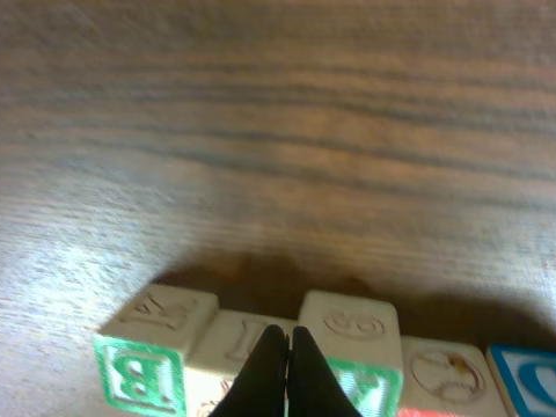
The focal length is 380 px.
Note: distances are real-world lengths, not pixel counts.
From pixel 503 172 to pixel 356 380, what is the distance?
0.227ft

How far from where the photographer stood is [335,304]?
0.119m

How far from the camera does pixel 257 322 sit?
13.0 cm

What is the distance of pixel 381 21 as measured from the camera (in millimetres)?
96

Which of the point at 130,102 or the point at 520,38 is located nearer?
the point at 520,38

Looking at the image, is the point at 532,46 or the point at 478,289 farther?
the point at 478,289

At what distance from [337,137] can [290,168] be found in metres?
0.017

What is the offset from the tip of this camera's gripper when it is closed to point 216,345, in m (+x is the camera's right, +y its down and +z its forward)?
(-0.021, 0.009, 0.024)

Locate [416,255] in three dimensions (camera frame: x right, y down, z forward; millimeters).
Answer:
(43, 14, 115)

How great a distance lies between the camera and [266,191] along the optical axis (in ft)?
0.390

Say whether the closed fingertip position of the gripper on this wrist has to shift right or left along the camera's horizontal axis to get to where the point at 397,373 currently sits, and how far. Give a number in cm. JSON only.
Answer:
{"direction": "right", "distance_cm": 2.9}

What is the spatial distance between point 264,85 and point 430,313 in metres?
0.088

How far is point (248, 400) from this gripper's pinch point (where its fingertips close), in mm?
37

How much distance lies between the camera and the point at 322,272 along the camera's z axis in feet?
0.407

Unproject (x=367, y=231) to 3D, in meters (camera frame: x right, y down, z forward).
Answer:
(0.028, 0.007, 0.116)

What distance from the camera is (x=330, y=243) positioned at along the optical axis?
0.394 feet

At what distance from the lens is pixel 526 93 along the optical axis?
0.308 ft

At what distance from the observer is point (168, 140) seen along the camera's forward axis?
0.121 metres

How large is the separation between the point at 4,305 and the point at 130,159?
99 mm

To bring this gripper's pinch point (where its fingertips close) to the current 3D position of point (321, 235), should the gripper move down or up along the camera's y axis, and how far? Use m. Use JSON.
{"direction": "up", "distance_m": 0.026}

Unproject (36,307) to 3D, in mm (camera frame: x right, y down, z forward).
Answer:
(-102, 42, 160)

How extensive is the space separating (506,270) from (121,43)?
13.5 cm

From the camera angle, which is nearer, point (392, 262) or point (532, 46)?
point (532, 46)

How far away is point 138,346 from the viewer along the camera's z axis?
0.370ft
